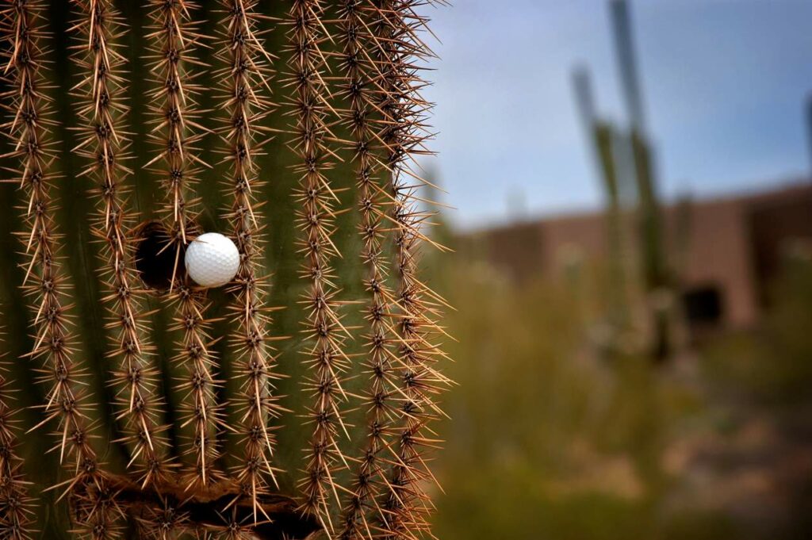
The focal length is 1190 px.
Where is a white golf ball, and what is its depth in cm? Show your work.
Position in the image: (212, 260)
Opposite edges: (192, 277), (233, 242)
Apparent size = sqrt((233 - 192)^2 + (277 - 242)^2) = 54 px
Physical size ≈ 4.2 cm
Depth = focal length * physical size / apparent size = 1190 * 4.2 / 54 = 92.6 cm
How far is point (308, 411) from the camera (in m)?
0.975
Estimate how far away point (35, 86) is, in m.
0.961
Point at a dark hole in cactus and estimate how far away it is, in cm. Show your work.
Position in the image: (156, 256)
Opposite edges: (147, 221), (165, 290)
Apparent size = sqrt((165 - 147)^2 + (290 - 221)^2) = 71 px
Physical size ≈ 5.8 cm
Depth = focal length * physical size / apparent size = 1190 * 5.8 / 71 = 97.2 cm
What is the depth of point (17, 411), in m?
0.995
